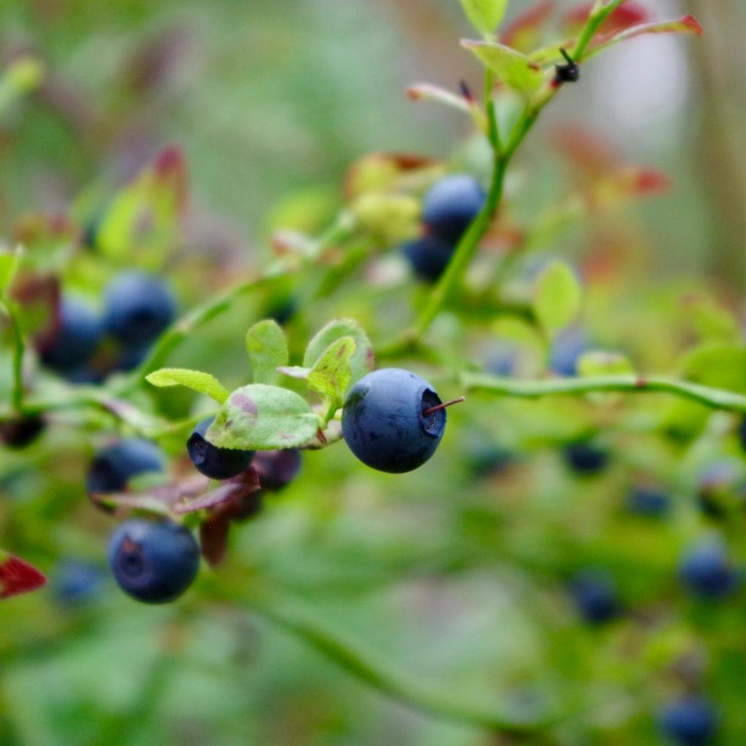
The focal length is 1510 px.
- Tell me the distance from the camera to the blueberry @ (393, 420). (in inches) Format: JSON
- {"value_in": 4.5}
- If you measured the cluster of blueberries @ (443, 223) with a tape, what would you get along its longest side (inches)? Format: JSON
- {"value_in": 0.5}
- Estimate depth: the cluster of blueberries @ (443, 223). (in inches) Format: JSON
- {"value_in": 6.1}
